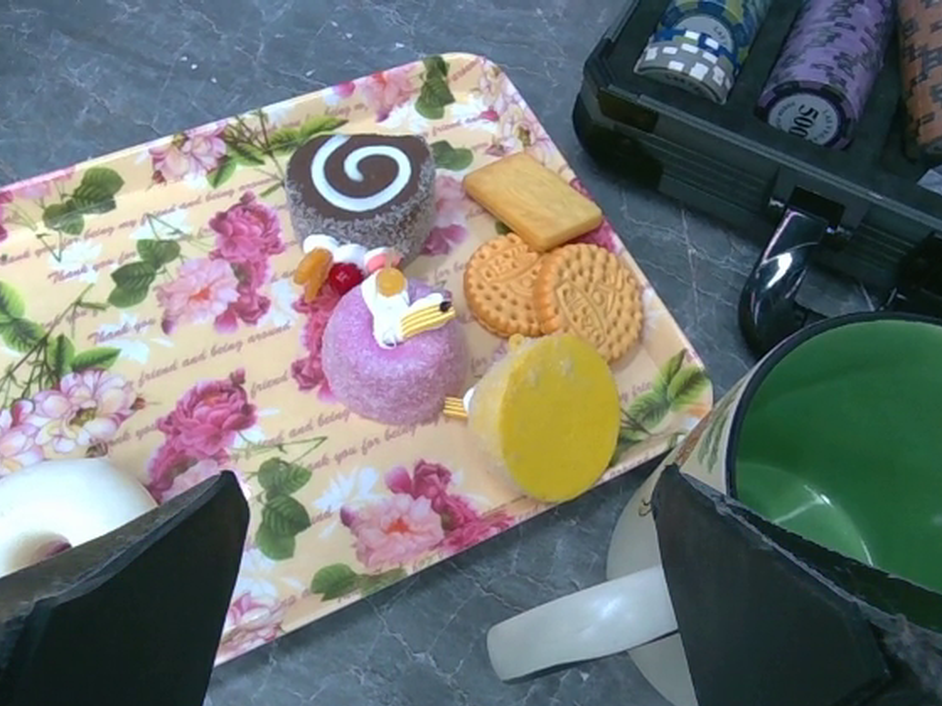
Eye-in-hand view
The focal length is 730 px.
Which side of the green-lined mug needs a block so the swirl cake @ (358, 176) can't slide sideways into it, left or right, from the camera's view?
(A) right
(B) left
B
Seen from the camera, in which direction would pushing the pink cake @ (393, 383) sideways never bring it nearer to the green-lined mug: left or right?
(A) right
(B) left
B
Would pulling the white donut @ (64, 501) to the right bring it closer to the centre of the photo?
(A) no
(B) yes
B
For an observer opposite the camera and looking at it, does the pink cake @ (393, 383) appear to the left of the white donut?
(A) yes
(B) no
A
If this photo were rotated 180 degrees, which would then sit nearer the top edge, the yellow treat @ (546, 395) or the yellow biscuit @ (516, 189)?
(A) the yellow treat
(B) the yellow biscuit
A
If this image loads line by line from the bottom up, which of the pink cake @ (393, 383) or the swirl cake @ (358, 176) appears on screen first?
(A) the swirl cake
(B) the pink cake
B
